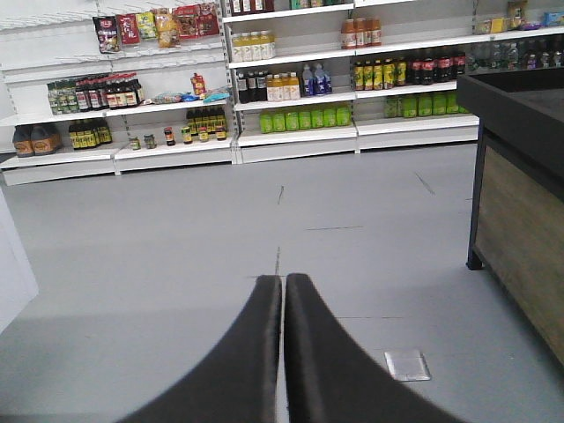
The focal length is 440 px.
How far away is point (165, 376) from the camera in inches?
55.83

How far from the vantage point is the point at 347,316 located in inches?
60.04

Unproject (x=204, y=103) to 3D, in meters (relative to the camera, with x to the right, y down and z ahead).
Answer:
(-0.544, -0.686, 3.138)

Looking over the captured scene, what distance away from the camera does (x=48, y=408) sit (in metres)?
1.369

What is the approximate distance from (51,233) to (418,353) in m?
2.162

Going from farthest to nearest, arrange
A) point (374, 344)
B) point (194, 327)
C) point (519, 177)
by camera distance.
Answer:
point (194, 327), point (374, 344), point (519, 177)

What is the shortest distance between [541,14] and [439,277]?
97.57 inches

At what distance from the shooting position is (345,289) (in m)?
1.671

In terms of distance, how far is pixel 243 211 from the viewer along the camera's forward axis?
2.455 m

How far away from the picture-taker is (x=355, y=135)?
10.277ft

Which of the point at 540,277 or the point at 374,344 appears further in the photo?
the point at 374,344

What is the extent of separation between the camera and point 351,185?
8.674ft

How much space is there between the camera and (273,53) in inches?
122.02

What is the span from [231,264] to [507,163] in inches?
45.52

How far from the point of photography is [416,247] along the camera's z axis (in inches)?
75.11

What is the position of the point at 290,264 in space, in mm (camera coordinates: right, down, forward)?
(42, 286, 1880)

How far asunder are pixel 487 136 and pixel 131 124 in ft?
9.307

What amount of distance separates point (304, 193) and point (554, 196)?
1612 mm

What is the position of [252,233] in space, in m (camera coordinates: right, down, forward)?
(-0.142, 0.174, 2.194)

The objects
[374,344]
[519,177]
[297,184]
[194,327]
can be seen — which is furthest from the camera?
[297,184]

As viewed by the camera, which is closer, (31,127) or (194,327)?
(194,327)

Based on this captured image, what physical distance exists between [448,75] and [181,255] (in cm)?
224.4

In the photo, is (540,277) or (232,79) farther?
(232,79)
